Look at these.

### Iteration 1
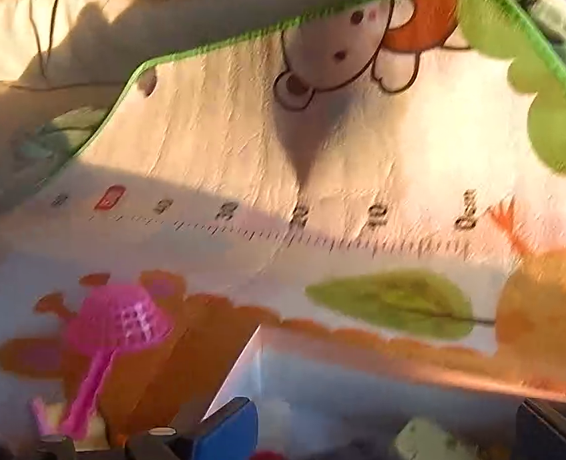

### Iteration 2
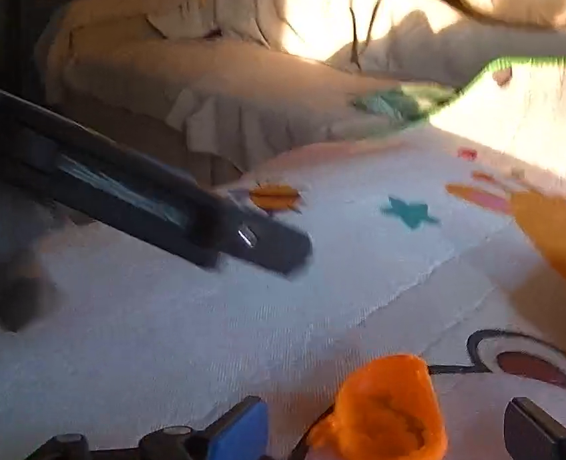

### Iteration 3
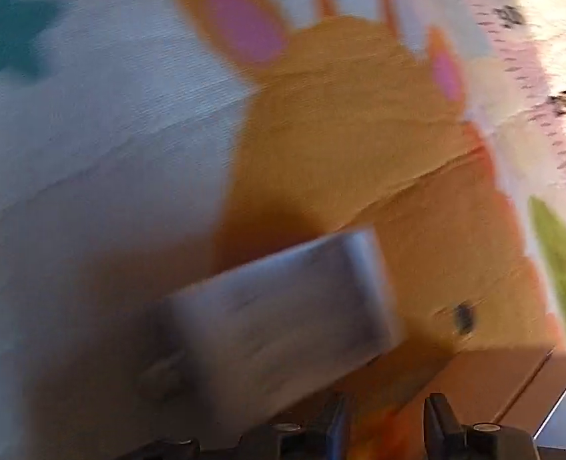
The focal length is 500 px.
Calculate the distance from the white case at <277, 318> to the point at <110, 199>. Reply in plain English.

That's roughly 2.6 inches.

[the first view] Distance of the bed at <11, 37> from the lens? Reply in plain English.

Roughly 53.5 inches from the viewpoint.

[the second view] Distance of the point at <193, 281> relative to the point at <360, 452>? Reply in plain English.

5.9 inches or so.

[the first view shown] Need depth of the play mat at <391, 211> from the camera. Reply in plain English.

Around 21.6 inches.

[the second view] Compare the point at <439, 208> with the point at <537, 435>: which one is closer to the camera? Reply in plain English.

The point at <537, 435>, it seems.

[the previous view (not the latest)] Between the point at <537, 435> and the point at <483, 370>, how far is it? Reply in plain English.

Best guess: 5.6 inches.

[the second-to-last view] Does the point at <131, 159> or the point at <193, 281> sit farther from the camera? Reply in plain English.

The point at <193, 281> is the farther one.

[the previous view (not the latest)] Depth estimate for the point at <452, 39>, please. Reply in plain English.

It's about 51.5 inches away.

